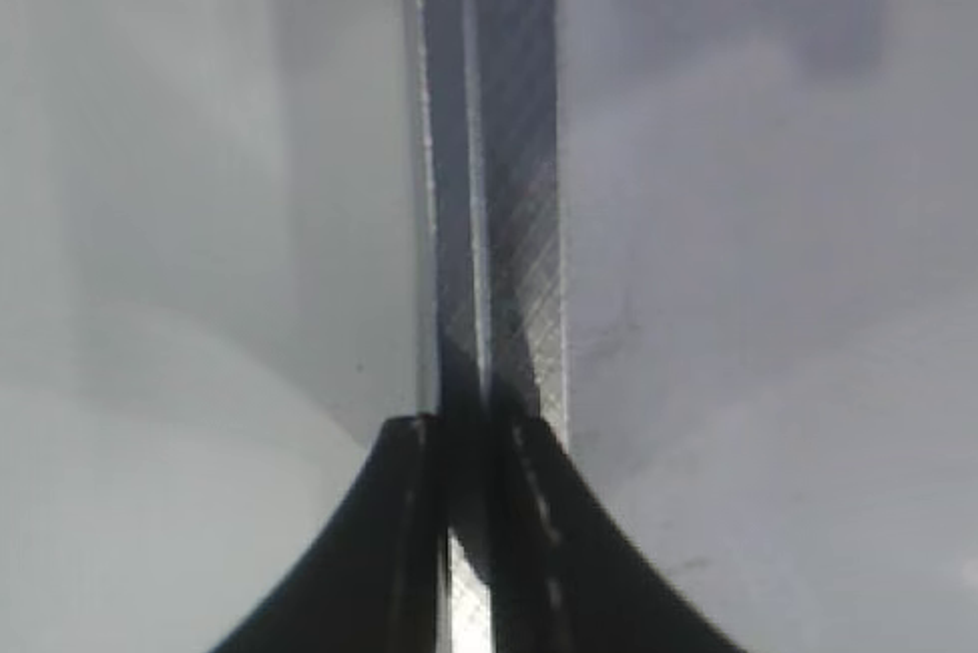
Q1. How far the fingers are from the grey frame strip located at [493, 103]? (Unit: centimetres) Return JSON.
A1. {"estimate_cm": 5.0}

